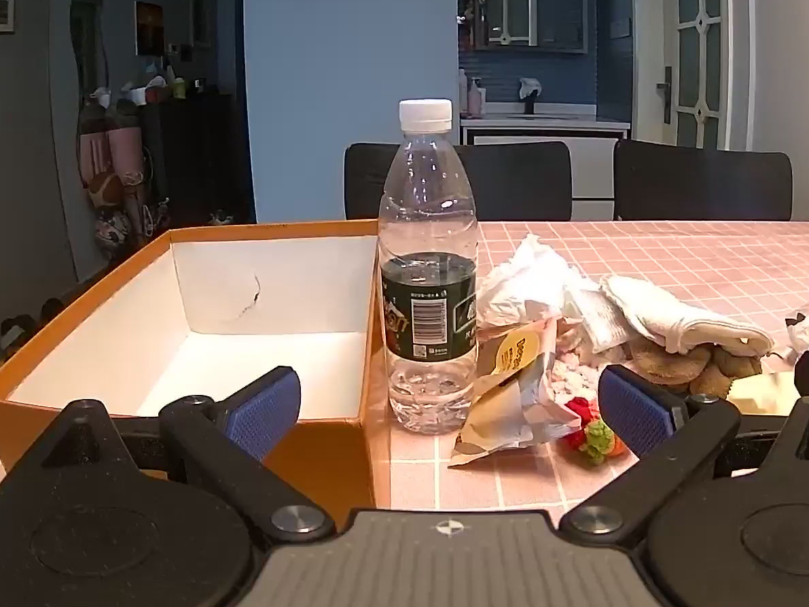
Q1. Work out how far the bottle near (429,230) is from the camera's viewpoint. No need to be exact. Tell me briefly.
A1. That's 29 centimeters.

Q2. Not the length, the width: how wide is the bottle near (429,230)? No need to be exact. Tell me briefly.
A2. Around 6 centimeters, I'd say.

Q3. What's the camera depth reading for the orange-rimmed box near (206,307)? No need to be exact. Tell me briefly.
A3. Roughly 45 centimeters.

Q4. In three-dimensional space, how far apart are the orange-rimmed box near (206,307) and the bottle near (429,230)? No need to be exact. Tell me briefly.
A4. It comes to 28 centimeters.

